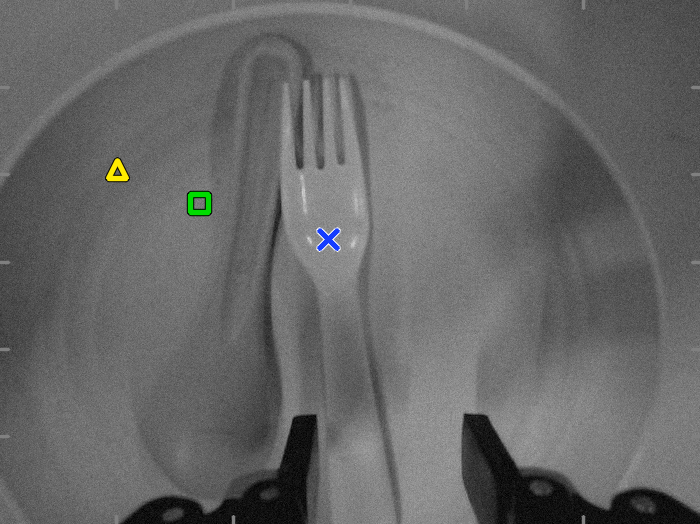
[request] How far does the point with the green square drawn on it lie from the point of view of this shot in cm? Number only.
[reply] 15.3
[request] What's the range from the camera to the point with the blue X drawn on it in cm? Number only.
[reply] 14.8
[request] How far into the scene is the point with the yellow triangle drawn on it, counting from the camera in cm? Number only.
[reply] 14.5
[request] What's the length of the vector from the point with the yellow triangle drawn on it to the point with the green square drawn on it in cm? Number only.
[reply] 2.4
